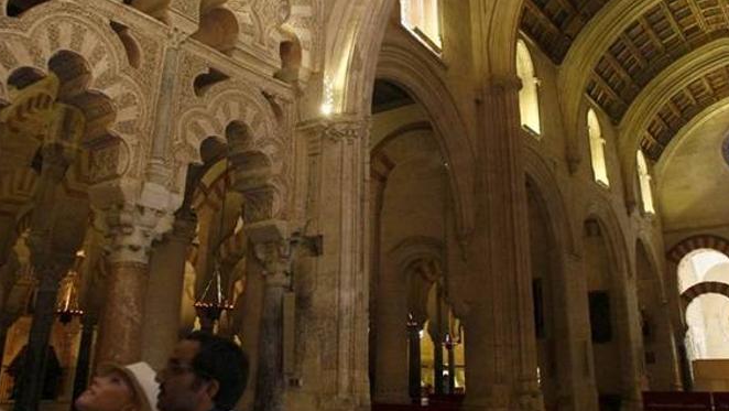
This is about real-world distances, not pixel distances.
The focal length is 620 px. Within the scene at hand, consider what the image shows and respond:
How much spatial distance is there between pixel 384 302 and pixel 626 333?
8.29 m

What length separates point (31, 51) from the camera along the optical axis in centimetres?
472

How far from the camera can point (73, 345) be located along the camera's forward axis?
18431 mm

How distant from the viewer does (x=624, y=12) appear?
1648 centimetres

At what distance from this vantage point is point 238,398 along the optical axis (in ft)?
5.94

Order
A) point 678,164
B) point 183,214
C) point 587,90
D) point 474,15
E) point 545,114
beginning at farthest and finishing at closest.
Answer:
point 678,164, point 587,90, point 545,114, point 474,15, point 183,214

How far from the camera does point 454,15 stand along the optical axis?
1257 centimetres

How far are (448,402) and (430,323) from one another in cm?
685

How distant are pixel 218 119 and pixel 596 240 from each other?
15.7 meters

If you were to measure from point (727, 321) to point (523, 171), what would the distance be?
67.6 feet

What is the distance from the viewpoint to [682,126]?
2429 centimetres

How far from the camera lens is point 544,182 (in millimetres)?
15231

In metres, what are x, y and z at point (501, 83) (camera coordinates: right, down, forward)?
(2.79, -2.49, 12.46)

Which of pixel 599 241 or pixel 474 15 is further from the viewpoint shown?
pixel 599 241

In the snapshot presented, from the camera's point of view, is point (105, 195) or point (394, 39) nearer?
point (105, 195)

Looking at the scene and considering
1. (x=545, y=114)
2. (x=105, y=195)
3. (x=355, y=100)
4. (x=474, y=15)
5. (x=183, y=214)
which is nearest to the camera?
(x=105, y=195)

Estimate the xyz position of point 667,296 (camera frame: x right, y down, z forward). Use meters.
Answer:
(11.32, 3.41, 22.79)

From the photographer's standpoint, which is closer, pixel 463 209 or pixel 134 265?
pixel 134 265

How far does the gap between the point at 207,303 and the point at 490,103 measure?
6.87 m

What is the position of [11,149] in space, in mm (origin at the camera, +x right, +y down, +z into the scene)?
(-5028, -802, 8902)

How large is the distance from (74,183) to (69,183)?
7 centimetres

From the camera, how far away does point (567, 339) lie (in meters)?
14.8

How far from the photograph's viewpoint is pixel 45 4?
16.1 feet
